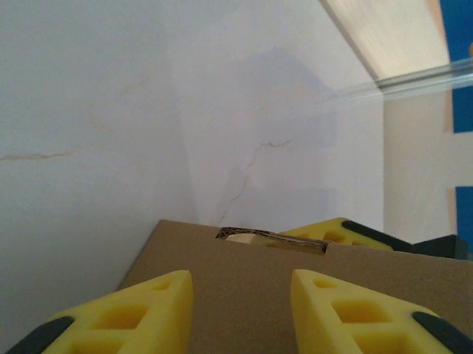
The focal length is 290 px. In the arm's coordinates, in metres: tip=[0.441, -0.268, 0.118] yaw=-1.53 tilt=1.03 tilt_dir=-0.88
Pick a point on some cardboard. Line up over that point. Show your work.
Cardboard: at (242, 280)
Where the gripper would land: (95, 255)
Gap right in the picture ≈ 0.025 m
Gap up in the picture ≈ -0.007 m
Picture right, in the arm's axes = (cos(yaw), sin(yaw)) = (cos(-1.53), sin(-1.53)) = (0.041, -0.999)
Picture up, in the arm's axes = (-sin(yaw), cos(yaw)) = (0.999, 0.041)
Move = gap right × picture right + gap up × picture up = 0.025 × (0.041, -0.999) + (-0.007) × (0.999, 0.041) = (-0.006, -0.025) m
New position = tip + move = (0.441, -0.268) + (-0.006, -0.025) = (0.435, -0.293) m
Distance to move = √((-0.006)² + (-0.025)²) = 0.026 m
Lined up to begin with (within 0.02 m)? 0.026 ≥ 0.02, so no
